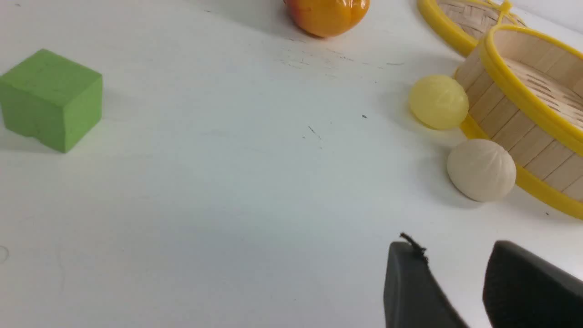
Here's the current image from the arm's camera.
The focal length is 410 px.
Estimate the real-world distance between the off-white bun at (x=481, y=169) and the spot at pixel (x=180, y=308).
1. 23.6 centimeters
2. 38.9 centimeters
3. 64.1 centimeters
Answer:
1. 23.6 centimeters
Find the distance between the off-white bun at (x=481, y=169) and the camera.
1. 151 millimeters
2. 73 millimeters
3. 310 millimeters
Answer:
3. 310 millimeters
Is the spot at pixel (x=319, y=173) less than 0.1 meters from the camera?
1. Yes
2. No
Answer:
2. No
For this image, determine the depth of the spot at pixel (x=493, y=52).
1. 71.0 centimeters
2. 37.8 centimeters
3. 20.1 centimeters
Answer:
2. 37.8 centimeters
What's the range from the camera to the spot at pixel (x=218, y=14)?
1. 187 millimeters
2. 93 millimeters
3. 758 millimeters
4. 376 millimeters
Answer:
4. 376 millimeters
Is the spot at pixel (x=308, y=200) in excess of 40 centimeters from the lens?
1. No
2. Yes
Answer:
1. No
